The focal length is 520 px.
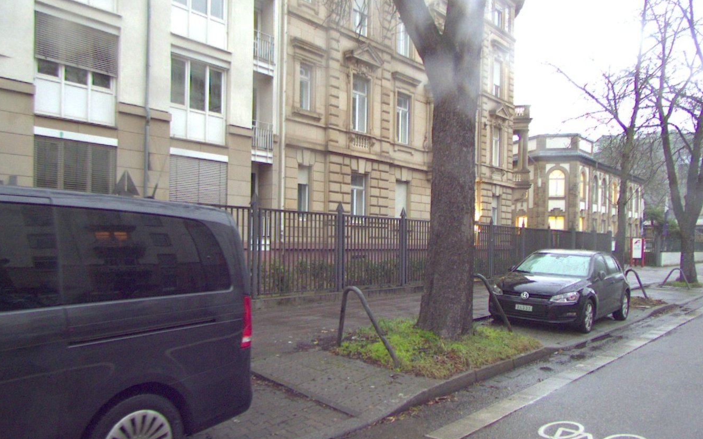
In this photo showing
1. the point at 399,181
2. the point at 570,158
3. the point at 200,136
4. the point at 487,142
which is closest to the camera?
the point at 200,136

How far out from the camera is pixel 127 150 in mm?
14140

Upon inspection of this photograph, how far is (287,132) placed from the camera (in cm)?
1878

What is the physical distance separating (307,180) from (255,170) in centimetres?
219

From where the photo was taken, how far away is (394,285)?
44.9 ft

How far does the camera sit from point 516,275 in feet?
32.4

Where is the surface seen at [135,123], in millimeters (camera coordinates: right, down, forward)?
(-6093, -2604, 14320)

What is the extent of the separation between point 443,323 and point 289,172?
1252 cm

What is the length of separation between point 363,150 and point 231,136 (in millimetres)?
6395

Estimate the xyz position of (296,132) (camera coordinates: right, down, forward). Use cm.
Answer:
(-205, -306, 1923)

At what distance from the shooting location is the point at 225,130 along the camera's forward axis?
1688 cm

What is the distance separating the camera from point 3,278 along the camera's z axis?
2513 mm

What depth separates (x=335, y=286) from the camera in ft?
39.0

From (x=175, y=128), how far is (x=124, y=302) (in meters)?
13.5

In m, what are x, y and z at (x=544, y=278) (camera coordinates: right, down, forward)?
(3.47, 1.03, 9.80)

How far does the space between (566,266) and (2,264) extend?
11.6 metres

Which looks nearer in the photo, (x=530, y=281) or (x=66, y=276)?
(x=66, y=276)

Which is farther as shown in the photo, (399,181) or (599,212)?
(599,212)

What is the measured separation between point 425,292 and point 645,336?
4.56m

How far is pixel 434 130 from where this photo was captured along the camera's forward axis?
7466 millimetres

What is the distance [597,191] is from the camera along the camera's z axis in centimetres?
4635

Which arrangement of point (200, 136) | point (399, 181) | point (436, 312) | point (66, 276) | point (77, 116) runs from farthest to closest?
point (399, 181), point (200, 136), point (77, 116), point (436, 312), point (66, 276)

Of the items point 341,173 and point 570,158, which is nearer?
point 341,173
